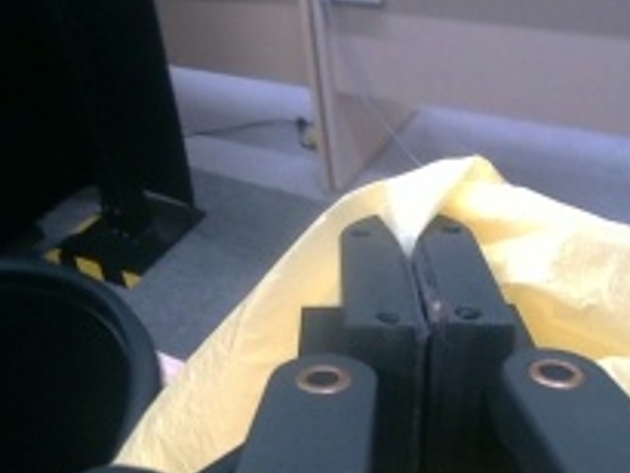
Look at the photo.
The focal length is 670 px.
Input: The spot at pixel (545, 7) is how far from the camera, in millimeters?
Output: 1412 millimeters
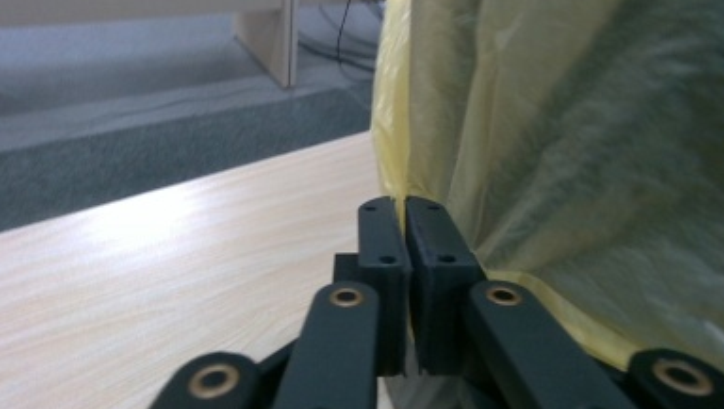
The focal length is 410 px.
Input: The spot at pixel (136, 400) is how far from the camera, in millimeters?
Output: 225 millimeters
